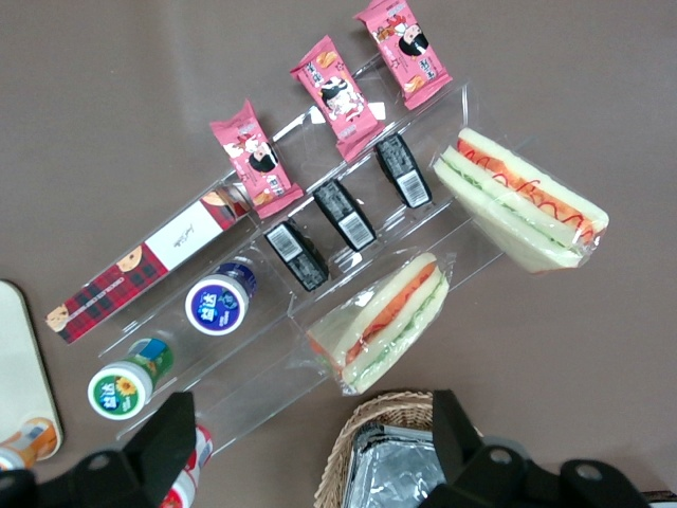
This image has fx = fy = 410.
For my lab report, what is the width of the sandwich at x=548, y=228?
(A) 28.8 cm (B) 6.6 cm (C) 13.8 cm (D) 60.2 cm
B

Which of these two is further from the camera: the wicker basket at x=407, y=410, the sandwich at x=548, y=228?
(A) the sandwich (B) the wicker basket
B

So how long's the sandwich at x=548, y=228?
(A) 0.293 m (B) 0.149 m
B

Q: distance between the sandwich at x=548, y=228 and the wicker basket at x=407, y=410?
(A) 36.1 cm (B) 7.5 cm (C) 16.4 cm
A

